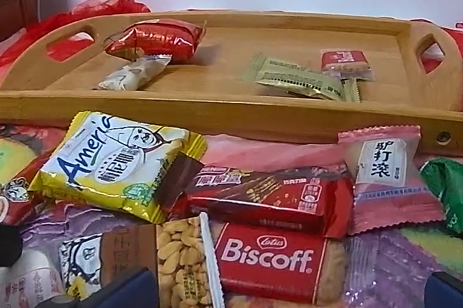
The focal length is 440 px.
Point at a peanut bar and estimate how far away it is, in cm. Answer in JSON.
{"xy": [180, 268], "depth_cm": 16.7}
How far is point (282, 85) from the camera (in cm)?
28.1
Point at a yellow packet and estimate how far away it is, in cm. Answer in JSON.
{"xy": [115, 163], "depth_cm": 22.1}
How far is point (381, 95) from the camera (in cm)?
30.2
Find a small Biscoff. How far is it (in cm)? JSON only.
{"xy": [344, 60], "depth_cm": 33.2}
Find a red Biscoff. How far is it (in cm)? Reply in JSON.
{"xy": [276, 259], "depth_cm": 18.0}
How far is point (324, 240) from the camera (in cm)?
18.8
